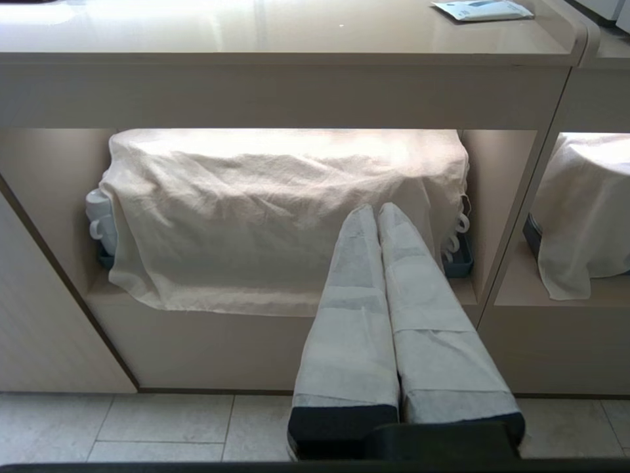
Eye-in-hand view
Give the depth of the spot at (166,177) relative to the camera.
A: 125.0 centimeters B: 86.8 centimeters
Answer:
B
Is the spot at (550,338) more remote from the camera than the spot at (123,437)?
A: Yes B: No
Answer:
B
From the camera, how far is the spot at (62,271)?
A: 39.7 centimeters B: 83.6 centimeters
Answer:
B
Distance of the spot at (559,308) from the lens?
A: 83.9 centimeters B: 147.0 centimeters
Answer:
A
